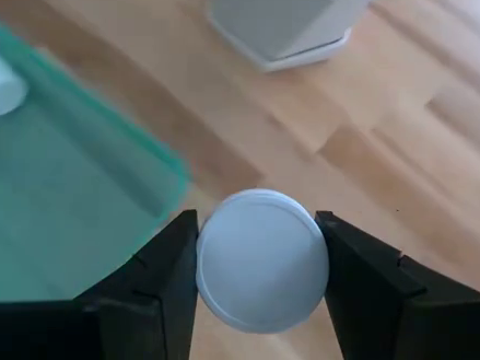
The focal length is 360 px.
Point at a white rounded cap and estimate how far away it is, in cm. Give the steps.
Pixel: (261, 277)
Endpoints: (262, 189), (262, 333)
Span in pixels = 333 - 189 = 144 px
True span ~ 3.6 cm
Depth = focal length * true span / span in pixels = 360 * 3.6 / 144 = 9.0 cm
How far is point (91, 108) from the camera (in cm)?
30.8
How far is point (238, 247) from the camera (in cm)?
9.1
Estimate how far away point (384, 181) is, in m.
0.297
